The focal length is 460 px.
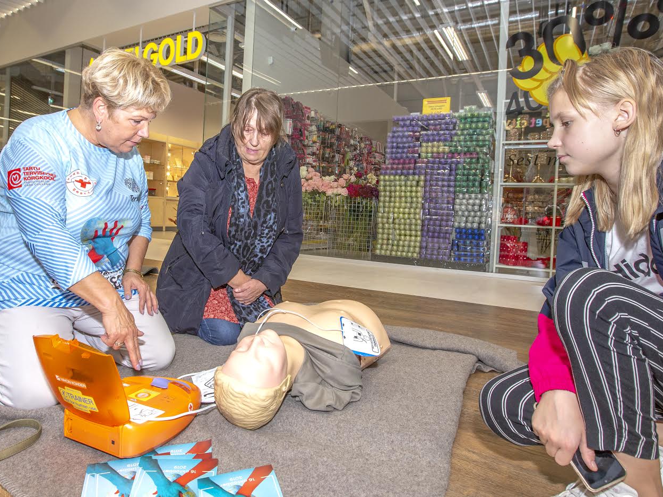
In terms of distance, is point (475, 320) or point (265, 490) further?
point (475, 320)

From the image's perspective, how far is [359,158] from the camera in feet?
23.5

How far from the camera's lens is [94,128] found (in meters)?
1.62

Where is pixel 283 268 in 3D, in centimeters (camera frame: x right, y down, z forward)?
(-25, 10, 240)

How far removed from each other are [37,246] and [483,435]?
4.92ft

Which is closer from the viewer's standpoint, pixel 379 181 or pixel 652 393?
pixel 652 393

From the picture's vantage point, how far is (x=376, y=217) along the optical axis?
6.52 m

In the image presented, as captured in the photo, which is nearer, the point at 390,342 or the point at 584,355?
the point at 584,355

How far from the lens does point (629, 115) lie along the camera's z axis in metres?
1.06

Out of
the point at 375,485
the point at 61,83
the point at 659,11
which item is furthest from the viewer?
the point at 61,83

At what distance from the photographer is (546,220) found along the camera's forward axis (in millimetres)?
5428

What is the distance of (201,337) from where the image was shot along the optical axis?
91.0 inches

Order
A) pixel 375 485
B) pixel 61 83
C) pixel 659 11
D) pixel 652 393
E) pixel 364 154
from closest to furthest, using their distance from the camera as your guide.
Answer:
pixel 652 393 → pixel 375 485 → pixel 659 11 → pixel 364 154 → pixel 61 83

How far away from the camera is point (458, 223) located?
5.82 meters

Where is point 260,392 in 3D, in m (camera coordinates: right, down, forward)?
(-0.19, 0.40, 1.27)

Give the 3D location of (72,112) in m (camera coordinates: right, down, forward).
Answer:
(-0.92, -0.49, 1.66)

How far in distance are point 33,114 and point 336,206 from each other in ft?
26.3

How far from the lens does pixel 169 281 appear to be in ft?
7.64

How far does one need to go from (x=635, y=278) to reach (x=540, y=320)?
260 millimetres

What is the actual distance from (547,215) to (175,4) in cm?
623

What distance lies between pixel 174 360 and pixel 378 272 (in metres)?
3.67

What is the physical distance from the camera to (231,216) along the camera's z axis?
7.54 feet

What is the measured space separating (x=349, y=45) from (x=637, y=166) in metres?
7.55
